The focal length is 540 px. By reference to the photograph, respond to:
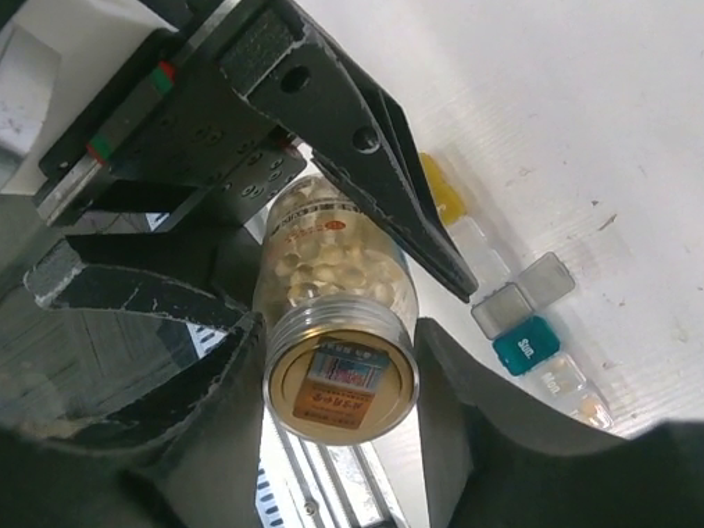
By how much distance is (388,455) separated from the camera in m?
0.042

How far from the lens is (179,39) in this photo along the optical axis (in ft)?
0.411

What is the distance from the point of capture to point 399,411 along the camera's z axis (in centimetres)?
8.3

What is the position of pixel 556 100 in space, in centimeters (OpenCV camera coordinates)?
(14.8, -11.9, 39.1)

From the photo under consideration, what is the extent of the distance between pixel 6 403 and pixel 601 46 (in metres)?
0.717

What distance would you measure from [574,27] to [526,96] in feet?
0.191

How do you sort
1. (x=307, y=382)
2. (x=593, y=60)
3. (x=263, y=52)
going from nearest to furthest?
(x=307, y=382)
(x=263, y=52)
(x=593, y=60)

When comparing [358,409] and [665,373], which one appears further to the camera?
[665,373]

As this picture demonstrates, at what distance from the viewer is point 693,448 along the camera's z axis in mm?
35

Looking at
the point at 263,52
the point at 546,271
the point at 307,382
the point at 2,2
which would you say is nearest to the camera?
the point at 2,2

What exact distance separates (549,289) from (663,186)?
0.348 feet

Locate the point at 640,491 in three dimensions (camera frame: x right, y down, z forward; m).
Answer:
(0.017, 0.014, 0.033)

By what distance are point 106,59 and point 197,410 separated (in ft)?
0.279

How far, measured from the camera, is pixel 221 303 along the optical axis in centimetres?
17.3

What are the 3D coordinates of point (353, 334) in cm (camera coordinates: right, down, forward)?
(0.0, 1.6, 12.7)

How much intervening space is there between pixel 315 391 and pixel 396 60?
1.307 ft

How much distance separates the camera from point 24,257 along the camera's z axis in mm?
671

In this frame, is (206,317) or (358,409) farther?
(206,317)

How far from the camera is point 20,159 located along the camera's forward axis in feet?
0.272

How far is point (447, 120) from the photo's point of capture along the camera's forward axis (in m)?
0.422

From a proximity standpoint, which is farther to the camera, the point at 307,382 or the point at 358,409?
the point at 358,409

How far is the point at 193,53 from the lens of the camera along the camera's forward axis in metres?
0.122

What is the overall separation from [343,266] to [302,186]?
4.5 cm
